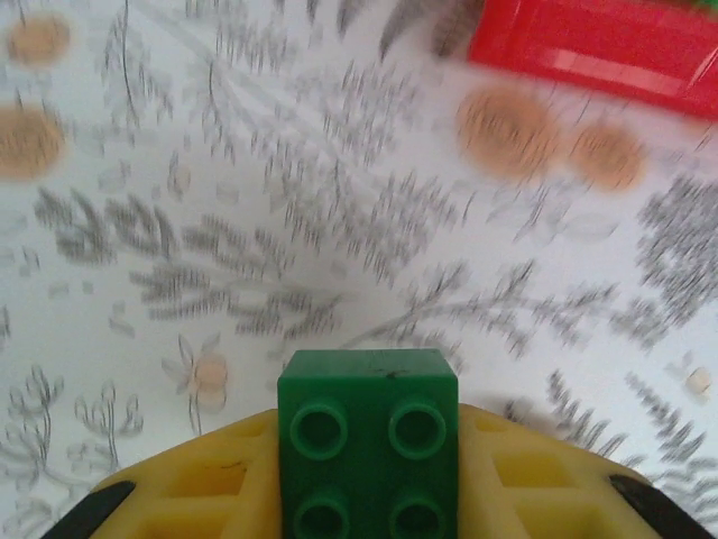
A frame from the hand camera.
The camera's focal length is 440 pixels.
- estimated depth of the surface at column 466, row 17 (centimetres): 17.4
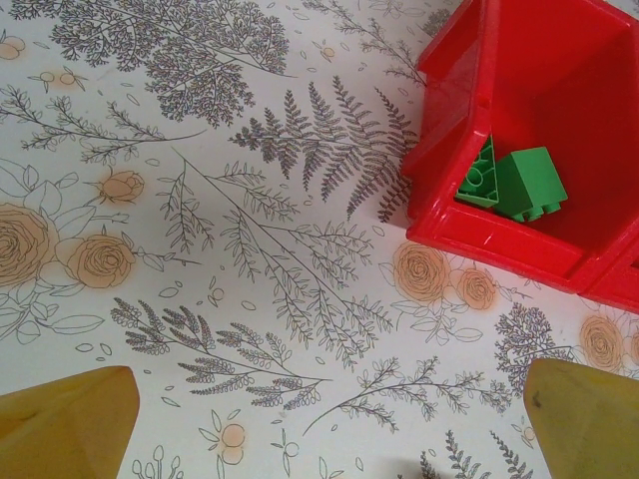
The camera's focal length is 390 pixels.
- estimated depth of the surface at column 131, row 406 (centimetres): 9.3
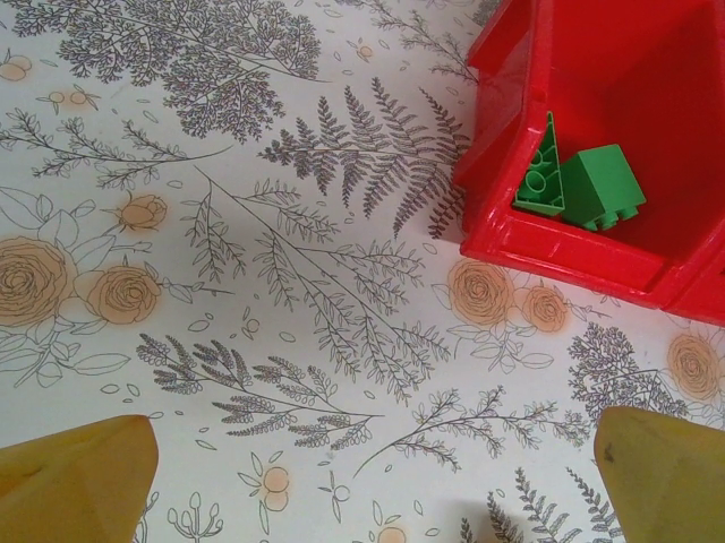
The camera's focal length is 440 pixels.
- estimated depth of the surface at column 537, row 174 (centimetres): 24.5
